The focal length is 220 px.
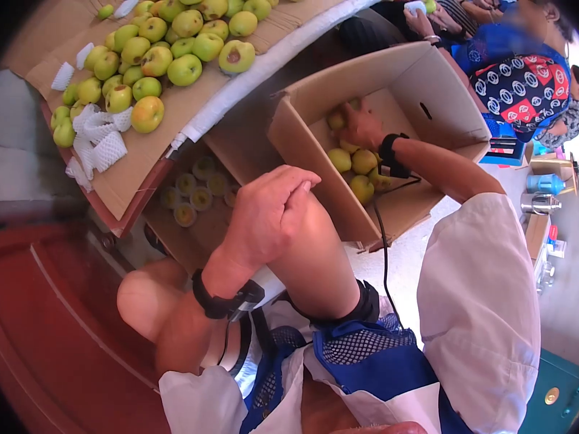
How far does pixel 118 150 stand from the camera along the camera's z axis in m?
0.309

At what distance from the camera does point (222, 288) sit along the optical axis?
0.248 m

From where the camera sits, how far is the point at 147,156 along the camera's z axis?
344 mm

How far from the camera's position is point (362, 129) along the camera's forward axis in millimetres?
412

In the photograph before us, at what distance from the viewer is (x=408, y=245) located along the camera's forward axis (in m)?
0.825

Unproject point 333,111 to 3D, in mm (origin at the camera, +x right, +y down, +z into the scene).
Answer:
(105, -257, 490)

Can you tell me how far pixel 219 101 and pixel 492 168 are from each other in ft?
5.030

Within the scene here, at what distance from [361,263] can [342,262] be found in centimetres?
55.1

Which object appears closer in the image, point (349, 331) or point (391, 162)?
point (349, 331)

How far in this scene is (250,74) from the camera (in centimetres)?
35.5

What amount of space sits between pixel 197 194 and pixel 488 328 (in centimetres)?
78.0

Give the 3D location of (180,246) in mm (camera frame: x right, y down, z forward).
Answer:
(-380, 99, 706)

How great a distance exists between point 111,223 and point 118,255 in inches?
16.28

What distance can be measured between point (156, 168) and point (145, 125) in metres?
0.086

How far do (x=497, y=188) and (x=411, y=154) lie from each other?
0.539 feet

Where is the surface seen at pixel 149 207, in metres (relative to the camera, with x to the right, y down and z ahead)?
(-0.498, -0.038, 0.675)

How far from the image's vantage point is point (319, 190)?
1.071 feet

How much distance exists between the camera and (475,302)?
13.2 cm

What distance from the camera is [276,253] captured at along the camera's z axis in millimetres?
243

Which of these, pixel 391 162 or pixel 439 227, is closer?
pixel 439 227
